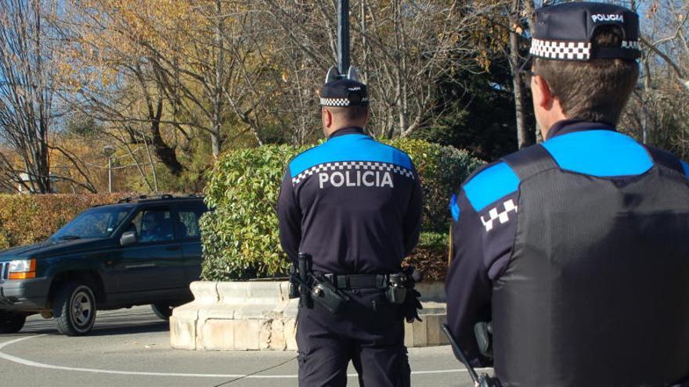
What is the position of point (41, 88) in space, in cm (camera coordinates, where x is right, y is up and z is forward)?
(-874, 303, 2545)

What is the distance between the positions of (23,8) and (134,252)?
15849 millimetres

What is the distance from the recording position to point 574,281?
2.16m

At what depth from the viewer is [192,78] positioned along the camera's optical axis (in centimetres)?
2523

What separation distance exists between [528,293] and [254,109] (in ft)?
69.0

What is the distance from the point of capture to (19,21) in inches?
1004

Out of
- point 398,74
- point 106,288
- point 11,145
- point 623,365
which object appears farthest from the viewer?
point 11,145

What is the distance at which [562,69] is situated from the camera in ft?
7.61

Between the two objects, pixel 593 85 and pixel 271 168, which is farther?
pixel 271 168

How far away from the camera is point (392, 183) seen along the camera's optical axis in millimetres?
4461

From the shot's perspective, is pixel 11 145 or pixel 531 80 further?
pixel 11 145

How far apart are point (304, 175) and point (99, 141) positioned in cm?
2783

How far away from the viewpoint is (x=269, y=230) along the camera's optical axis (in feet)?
33.5

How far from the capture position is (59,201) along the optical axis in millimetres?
22203

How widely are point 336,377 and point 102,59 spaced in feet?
64.1

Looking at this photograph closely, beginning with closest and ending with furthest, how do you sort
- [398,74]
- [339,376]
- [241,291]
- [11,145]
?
1. [339,376]
2. [241,291]
3. [398,74]
4. [11,145]

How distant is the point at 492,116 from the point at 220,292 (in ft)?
56.7

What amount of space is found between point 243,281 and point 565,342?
808 cm

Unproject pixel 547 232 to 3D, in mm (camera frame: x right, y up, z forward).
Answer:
(502, -97, 2178)

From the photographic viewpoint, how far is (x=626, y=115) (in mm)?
27594

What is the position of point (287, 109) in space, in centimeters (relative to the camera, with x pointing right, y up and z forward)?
(-130, 192, 2017)

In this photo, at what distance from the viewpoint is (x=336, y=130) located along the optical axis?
470 cm

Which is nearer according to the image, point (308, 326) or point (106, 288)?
point (308, 326)
